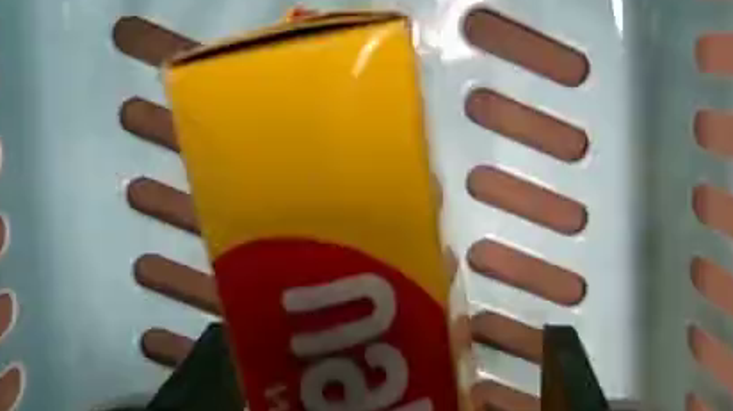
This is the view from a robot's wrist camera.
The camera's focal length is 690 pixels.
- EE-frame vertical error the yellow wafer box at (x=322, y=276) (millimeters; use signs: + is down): -37
